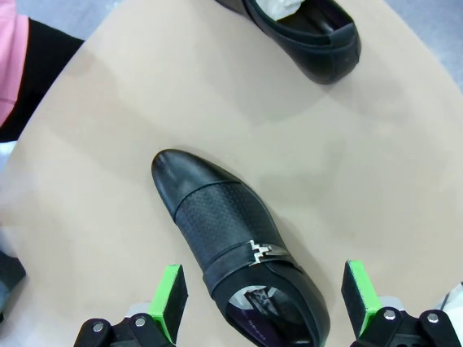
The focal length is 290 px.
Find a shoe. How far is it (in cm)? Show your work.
Location: (264, 295)
Endpoints: (203, 276), (277, 230)
Size in the image = sqrt((277 - 203)**2 + (276 - 230)**2) = 87 px
Actual size ~ 8.9 cm
Depth = focal length * actual size / size in the image = 290 * 8.9 / 87 = 29.7 cm
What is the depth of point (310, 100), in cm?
31.4
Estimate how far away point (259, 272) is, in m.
0.252
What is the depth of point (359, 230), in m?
0.318
